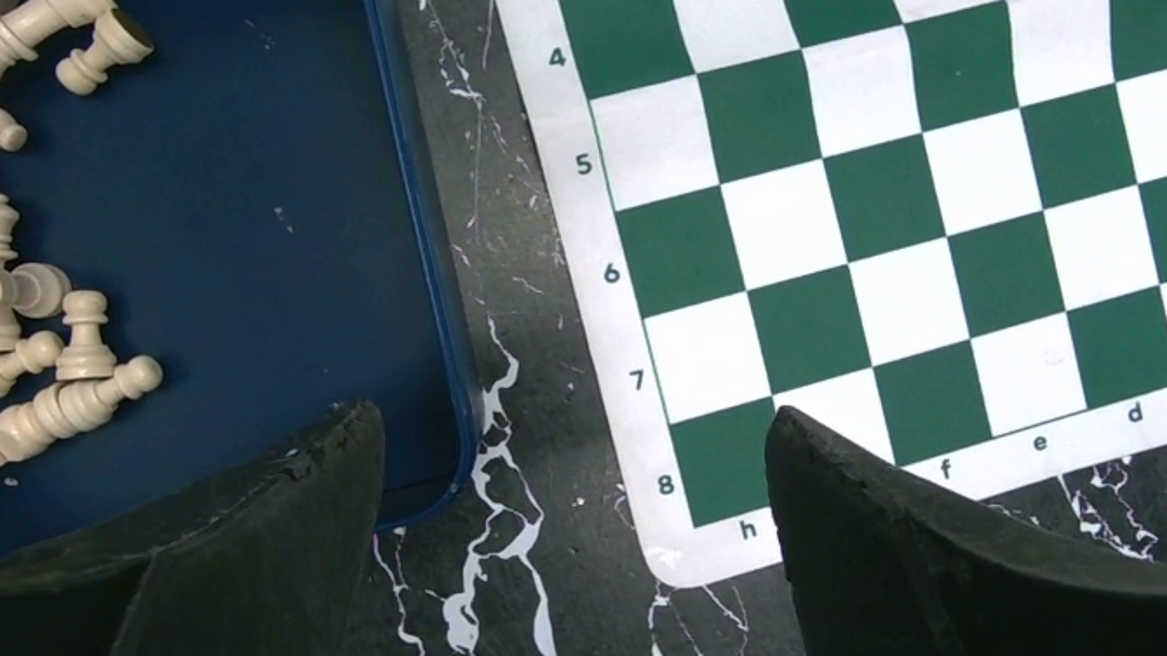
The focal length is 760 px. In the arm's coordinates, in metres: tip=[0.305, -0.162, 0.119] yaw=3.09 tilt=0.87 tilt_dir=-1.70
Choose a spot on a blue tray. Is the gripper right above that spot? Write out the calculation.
Blue tray: at (208, 254)
Where the gripper would land: (548, 379)
Offset right in the picture: about -0.110 m
Offset up in the picture: about 0.040 m
Picture right, in the arm's axes = (cos(yaw), sin(yaw)) = (cos(3.09), sin(3.09)) = (-0.999, 0.052)
Picture up, in the arm's axes = (-sin(yaw), cos(yaw)) = (-0.052, -0.999)
Move = offset right * picture right + offset up * picture up = -0.110 * (-0.999, 0.052) + 0.040 * (-0.052, -0.999) = (0.108, -0.046) m
New position = tip + move = (0.305, -0.162) + (0.108, -0.046) = (0.413, -0.208) m
Distance to move = sqrt(0.108^2 + (-0.046)^2) = 0.117 m
Lined up (within 0.02 m)? 0.117 >= 0.02, so no
